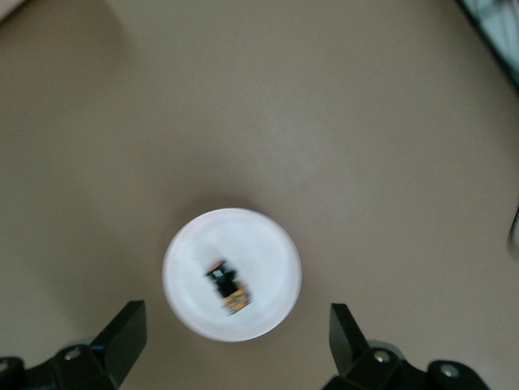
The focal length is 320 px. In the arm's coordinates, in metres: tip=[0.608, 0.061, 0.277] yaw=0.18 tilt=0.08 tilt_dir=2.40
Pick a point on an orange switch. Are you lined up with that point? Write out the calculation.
Orange switch: at (227, 289)
Going straight down, the gripper lands at: (261, 230)
Gap right in the image ≈ -0.045 m
Gap up in the image ≈ -0.074 m
Image right, in the arm's axes = (cos(yaw), sin(yaw)) = (cos(0.18), sin(0.18)) = (0.984, 0.179)
Image up, in the arm's axes = (-sin(yaw), cos(yaw)) = (-0.179, 0.984)
Move = gap right × image right + gap up × image up = -0.045 × (0.984, 0.179) + (-0.074) × (-0.179, 0.984) = (-0.031, -0.081) m
New position = tip + move = (0.608, 0.061) + (-0.031, -0.081) = (0.577, -0.020) m
Distance to move = √((-0.031)² + (-0.081)²) = 0.087 m
Lined up (within 0.02 m)? 0.087 ≥ 0.02, so no
